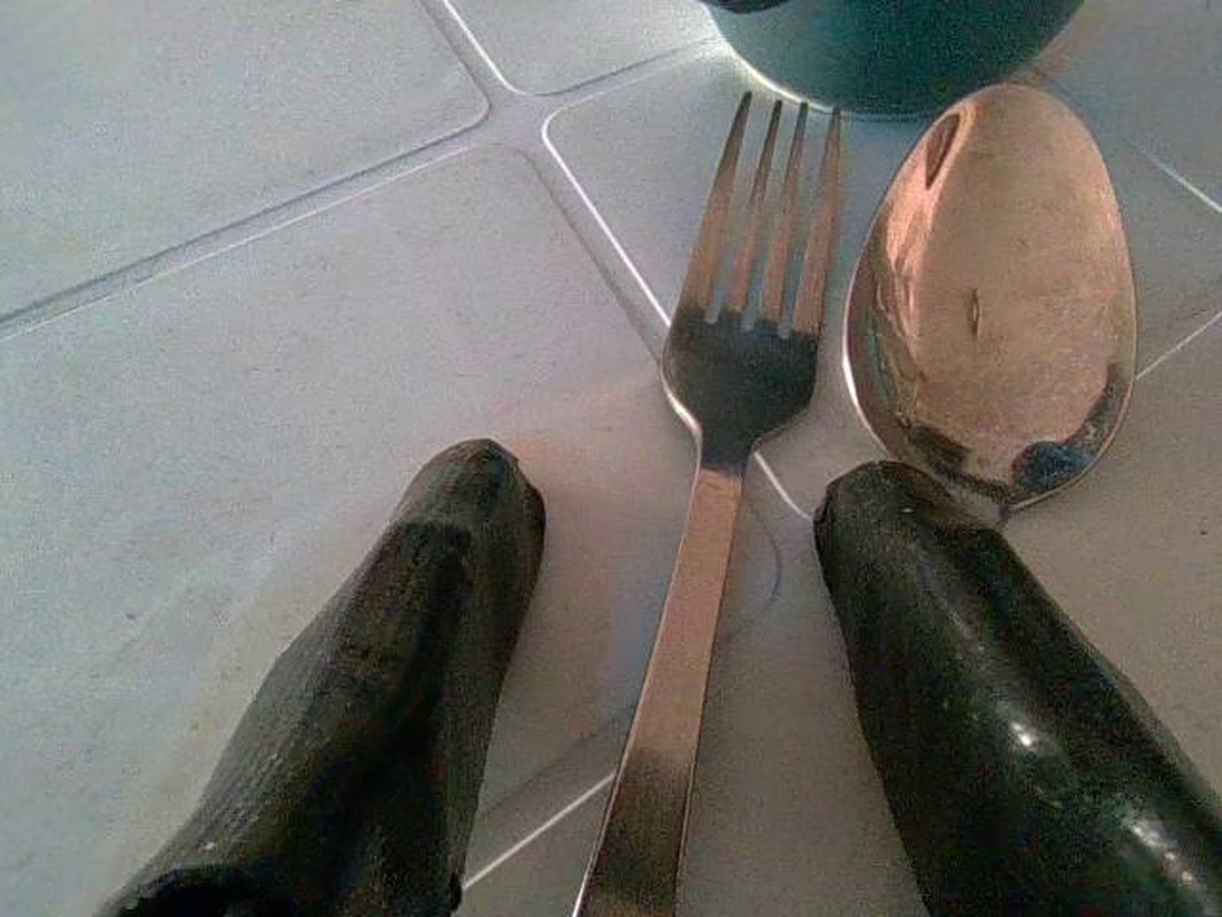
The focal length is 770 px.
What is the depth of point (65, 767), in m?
0.086
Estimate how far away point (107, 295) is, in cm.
12.1
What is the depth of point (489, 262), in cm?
12.5
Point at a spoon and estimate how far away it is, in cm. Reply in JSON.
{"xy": [993, 289], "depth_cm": 10.9}
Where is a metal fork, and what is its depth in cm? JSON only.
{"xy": [715, 402], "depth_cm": 11.0}
